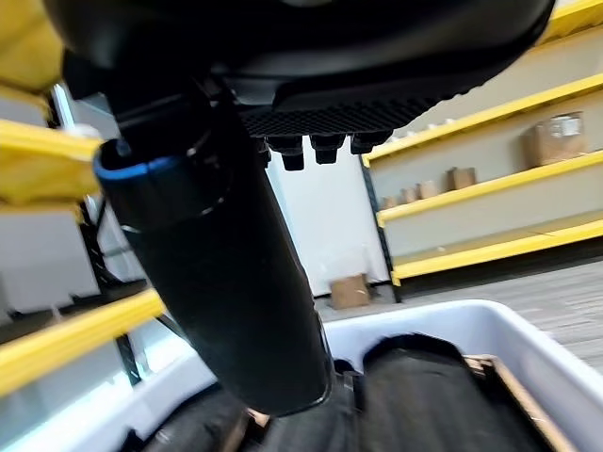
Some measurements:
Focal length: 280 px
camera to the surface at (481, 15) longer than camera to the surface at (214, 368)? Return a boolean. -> False
